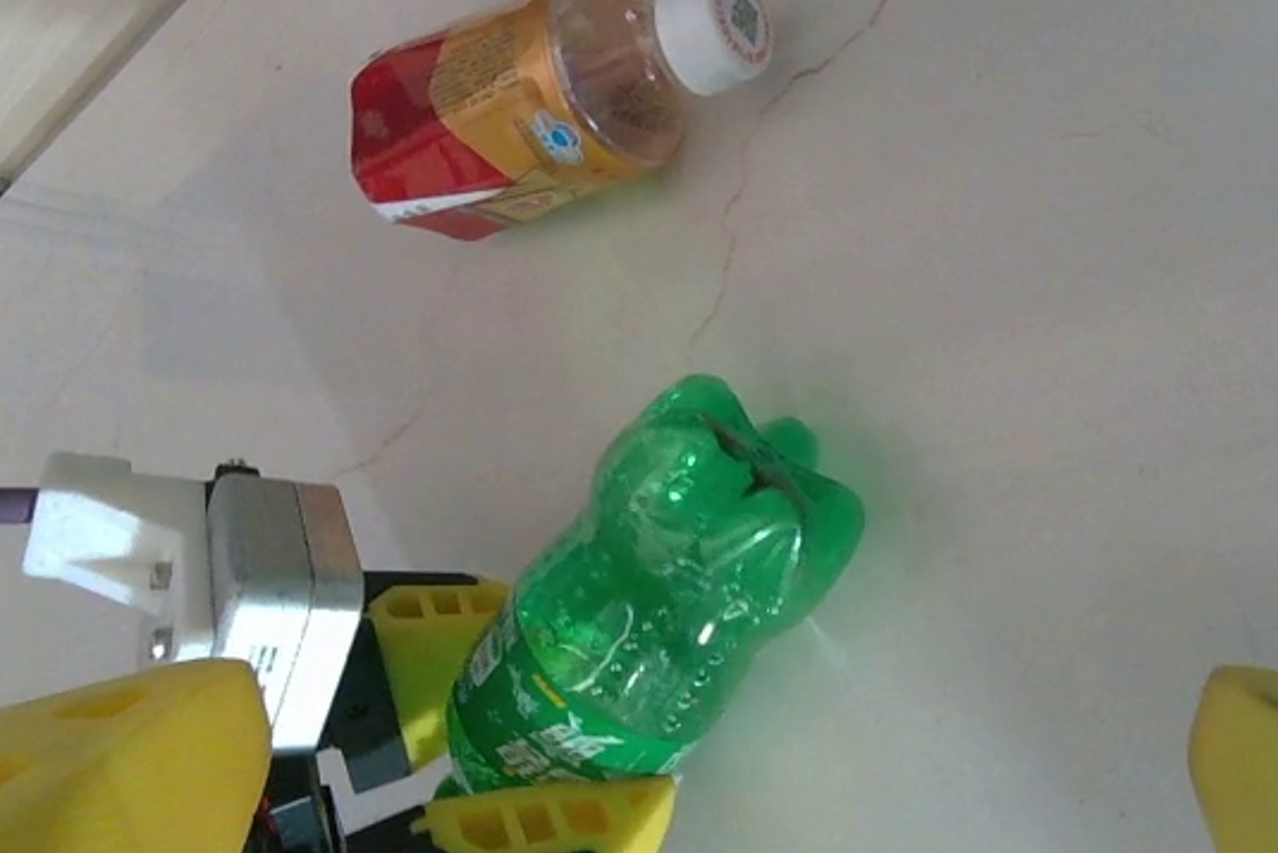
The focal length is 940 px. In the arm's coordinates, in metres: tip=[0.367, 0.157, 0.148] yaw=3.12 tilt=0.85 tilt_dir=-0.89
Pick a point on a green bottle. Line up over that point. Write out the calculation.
Green bottle: pixel (660, 615)
Going straight down, the gripper lands at: (1098, 607)
Gap right in the picture ≈ -0.076 m
Gap up in the picture ≈ -0.003 m
Picture right, in the arm's axes = (cos(yaw), sin(yaw)) = (cos(3.12), sin(3.12)) = (-1.000, 0.022)
Picture up, in the arm's axes = (-sin(yaw), cos(yaw)) = (-0.022, -1.000)
Move = gap right × picture right + gap up × picture up = -0.076 × (-1.000, 0.022) + (-0.003) × (-0.022, -1.000) = (0.076, 0.001) m
Target = tip + move = (0.367, 0.157) + (0.076, 0.001) = (0.443, 0.158) m
Distance to move = √(0.076² + 0.001²) = 0.076 m
Lined up already (within 0.02 m)? 0.076 ≥ 0.02, so no
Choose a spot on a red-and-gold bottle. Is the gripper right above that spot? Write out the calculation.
Red-and-gold bottle: pixel (519, 101)
Going straight down, the gripper lands at: (1098, 607)
Gap right in the picture ≈ -0.126 m
Gap up in the picture ≈ 0.126 m
Picture right, in the arm's axes = (cos(yaw), sin(yaw)) = (cos(3.12), sin(3.12)) = (-1.000, 0.022)
Picture up, in the arm's axes = (-sin(yaw), cos(yaw)) = (-0.022, -1.000)
Move = gap right × picture right + gap up × picture up = -0.126 × (-1.000, 0.022) + 0.126 × (-0.022, -1.000) = (0.123, -0.129) m
Target = tip + move = (0.367, 0.157) + (0.123, -0.129) = (0.490, 0.028) m
Distance to move = √(0.123² + (-0.129)²) = 0.178 m
Lined up (within 0.02 m)? 0.178 ≥ 0.02, so no
